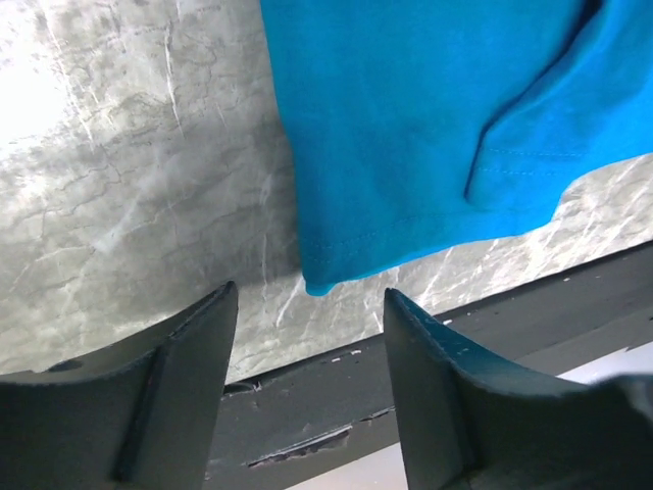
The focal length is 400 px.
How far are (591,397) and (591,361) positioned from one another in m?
0.345

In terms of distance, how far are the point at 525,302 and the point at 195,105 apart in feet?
0.671

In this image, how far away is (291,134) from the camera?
11.7 centimetres

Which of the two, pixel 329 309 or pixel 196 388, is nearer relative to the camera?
pixel 196 388

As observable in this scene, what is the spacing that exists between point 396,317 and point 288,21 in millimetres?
86

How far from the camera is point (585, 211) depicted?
0.645ft

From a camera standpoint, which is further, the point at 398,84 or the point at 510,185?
the point at 510,185

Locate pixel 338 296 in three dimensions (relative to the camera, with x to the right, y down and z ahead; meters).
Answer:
(0.006, 0.021, 0.174)

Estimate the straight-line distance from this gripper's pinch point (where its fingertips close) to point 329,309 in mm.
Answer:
31

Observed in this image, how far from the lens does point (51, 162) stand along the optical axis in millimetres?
104

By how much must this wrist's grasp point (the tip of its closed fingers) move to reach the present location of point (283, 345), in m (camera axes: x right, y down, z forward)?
(-0.013, 0.027, 0.033)

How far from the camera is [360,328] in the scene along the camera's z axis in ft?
0.634

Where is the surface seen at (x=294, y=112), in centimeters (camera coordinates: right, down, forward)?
(-0.9, -3.8, 11.2)

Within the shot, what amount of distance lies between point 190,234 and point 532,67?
0.122m

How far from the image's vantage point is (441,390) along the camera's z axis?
0.074 m

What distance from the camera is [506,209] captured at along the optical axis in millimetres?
159

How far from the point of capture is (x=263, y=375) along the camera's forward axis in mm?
191

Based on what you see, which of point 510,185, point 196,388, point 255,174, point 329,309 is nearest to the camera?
point 196,388

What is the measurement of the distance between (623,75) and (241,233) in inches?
5.35

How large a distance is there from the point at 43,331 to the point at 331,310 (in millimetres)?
108

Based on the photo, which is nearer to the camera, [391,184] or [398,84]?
[398,84]

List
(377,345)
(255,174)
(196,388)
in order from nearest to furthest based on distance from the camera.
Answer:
(196,388), (255,174), (377,345)

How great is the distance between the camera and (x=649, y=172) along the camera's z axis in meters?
0.195

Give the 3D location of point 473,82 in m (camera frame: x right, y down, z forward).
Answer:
(0.047, -0.052, 0.124)

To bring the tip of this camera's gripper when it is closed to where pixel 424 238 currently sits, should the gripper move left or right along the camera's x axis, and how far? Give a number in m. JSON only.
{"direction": "right", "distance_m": 0.046}

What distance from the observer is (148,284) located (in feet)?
0.452

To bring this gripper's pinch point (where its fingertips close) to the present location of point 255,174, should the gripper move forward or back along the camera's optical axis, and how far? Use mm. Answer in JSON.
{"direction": "back", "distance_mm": 23}
